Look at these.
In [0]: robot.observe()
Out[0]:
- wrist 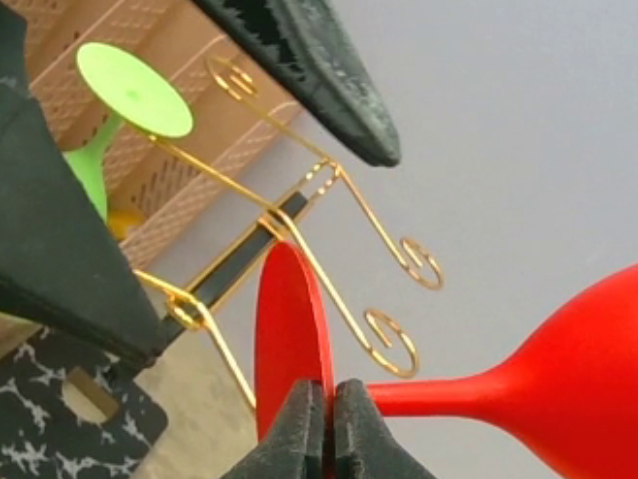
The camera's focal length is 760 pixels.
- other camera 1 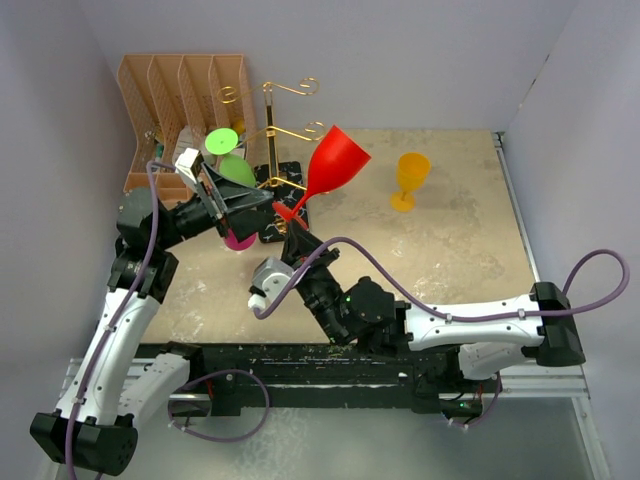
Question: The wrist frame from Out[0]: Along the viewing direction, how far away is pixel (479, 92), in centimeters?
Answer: About 72.0 cm.

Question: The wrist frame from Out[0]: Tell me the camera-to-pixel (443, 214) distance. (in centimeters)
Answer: About 75.4 cm.

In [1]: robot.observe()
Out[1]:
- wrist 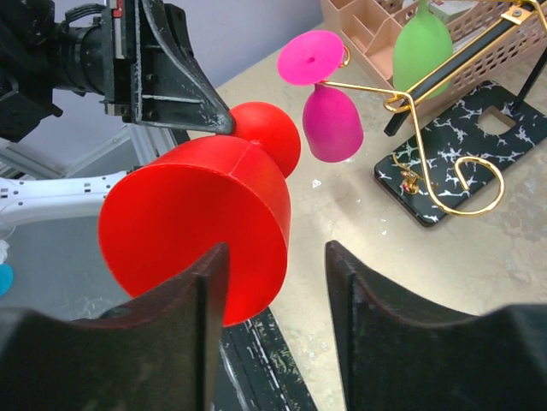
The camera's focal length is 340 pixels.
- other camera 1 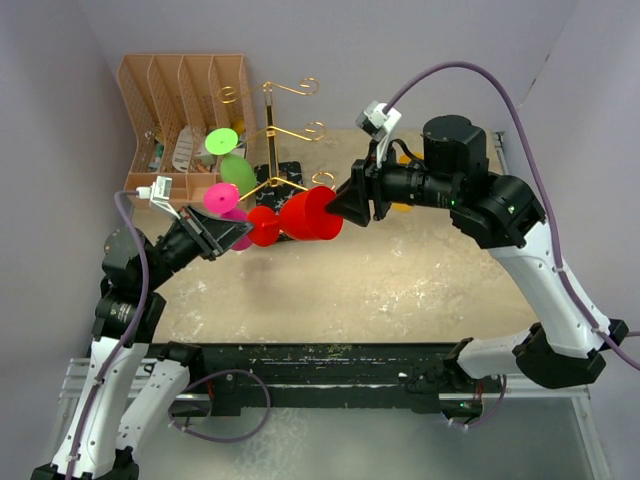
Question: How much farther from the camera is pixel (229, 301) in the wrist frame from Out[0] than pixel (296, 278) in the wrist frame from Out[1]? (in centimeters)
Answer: 25.9 cm.

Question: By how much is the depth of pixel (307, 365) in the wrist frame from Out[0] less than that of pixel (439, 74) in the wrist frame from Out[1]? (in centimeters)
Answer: 16.1 cm.

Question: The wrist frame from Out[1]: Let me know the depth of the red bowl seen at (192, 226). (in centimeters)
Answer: About 14.7 cm.

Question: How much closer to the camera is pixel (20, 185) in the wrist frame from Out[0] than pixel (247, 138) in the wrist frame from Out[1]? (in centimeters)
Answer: 8.6 cm.

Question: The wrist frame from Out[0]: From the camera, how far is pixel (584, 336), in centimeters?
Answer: About 18.1 cm.

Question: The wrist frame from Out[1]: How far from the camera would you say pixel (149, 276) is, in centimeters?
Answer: About 15.5 cm.

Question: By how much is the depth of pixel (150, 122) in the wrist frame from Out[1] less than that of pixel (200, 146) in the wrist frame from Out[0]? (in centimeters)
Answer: 51.0 cm.

